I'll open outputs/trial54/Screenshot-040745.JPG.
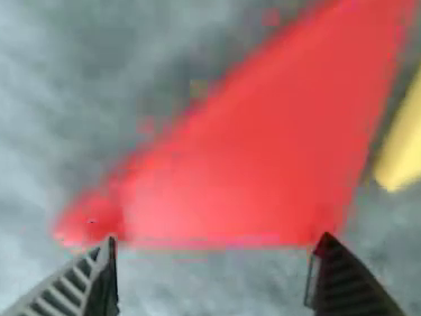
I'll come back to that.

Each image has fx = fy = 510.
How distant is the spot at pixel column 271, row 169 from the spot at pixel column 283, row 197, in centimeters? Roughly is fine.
1cm
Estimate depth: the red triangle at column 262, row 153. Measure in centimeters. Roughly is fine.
12cm
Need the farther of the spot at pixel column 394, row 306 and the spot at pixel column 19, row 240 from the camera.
The spot at pixel column 19, row 240
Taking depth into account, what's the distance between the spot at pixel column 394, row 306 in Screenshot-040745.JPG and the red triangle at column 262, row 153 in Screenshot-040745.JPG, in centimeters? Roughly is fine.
4cm
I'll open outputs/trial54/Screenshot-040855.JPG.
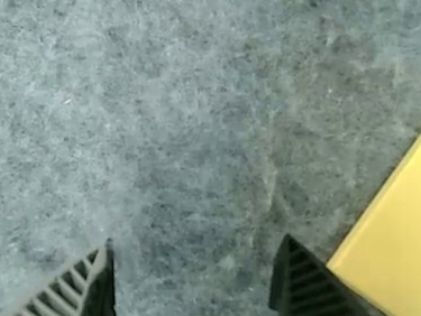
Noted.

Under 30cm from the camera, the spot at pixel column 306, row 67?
Yes
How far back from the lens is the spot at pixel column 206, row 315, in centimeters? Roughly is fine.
15cm
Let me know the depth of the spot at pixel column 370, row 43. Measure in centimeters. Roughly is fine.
15cm
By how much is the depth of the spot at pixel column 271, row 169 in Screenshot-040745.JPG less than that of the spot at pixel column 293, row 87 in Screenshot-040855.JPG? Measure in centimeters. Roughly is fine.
3cm
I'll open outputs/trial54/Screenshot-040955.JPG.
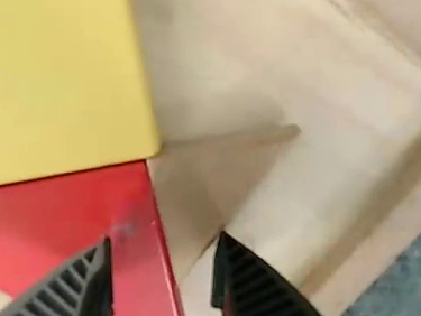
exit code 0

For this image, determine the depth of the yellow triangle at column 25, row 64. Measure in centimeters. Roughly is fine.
10cm
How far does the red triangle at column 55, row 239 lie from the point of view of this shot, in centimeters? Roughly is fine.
12cm
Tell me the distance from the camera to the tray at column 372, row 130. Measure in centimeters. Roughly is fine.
12cm
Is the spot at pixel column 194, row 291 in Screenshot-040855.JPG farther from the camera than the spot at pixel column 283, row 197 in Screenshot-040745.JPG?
Yes
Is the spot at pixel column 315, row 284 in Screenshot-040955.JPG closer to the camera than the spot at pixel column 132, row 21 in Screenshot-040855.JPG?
Yes
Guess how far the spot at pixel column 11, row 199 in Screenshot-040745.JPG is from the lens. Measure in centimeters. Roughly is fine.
13cm
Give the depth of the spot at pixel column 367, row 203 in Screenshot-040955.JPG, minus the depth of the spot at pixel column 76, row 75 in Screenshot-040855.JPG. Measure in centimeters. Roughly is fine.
-3cm
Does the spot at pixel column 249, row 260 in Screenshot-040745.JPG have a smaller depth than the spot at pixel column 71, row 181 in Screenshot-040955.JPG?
No
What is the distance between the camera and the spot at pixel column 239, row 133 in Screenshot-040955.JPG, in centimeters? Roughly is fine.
12cm
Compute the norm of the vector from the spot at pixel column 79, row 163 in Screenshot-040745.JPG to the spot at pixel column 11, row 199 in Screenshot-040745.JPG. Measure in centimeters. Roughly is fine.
2cm
